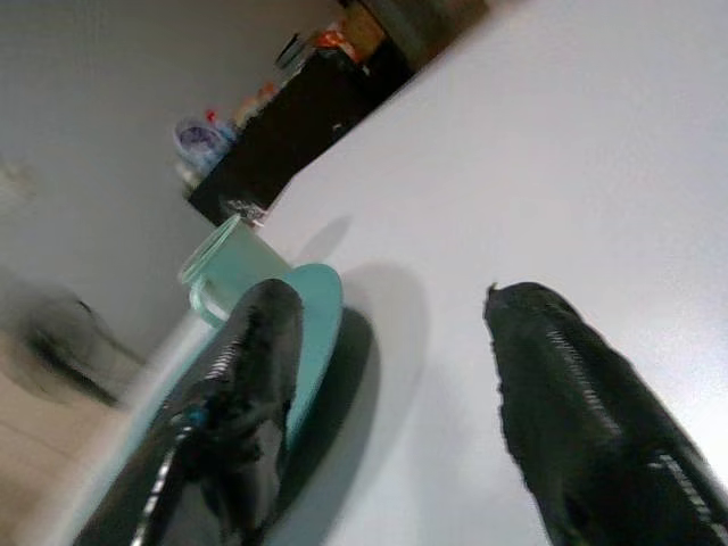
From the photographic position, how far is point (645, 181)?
7.35 inches

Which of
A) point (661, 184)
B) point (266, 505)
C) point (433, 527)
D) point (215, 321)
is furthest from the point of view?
point (215, 321)

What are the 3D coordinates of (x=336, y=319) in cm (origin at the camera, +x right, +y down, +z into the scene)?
(-1.4, 2.6, 24.3)

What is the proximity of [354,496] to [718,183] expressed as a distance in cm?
17.5

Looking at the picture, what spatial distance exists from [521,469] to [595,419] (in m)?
0.025

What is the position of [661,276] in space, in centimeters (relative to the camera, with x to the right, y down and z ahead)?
(9.8, 0.2, 15.1)

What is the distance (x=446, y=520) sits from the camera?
14.1 centimetres

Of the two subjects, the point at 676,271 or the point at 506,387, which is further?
the point at 676,271

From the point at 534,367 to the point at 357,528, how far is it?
4.96 inches

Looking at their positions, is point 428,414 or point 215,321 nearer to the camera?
point 428,414

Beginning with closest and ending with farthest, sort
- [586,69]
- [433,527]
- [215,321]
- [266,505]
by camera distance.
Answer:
[266,505]
[433,527]
[586,69]
[215,321]

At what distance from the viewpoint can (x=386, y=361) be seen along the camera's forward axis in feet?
0.741

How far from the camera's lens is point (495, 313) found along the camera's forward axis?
9.2 centimetres

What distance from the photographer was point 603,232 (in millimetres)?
184

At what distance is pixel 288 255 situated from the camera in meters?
0.488

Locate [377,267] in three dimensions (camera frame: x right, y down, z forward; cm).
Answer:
(1.0, -0.1, 30.8)

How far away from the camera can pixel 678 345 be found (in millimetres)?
132

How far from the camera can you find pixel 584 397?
0.064m

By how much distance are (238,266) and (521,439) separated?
35.1 cm

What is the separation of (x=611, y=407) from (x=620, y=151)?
0.611 ft

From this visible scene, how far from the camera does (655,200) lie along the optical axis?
0.176 metres

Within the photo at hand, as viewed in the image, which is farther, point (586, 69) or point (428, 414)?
point (586, 69)
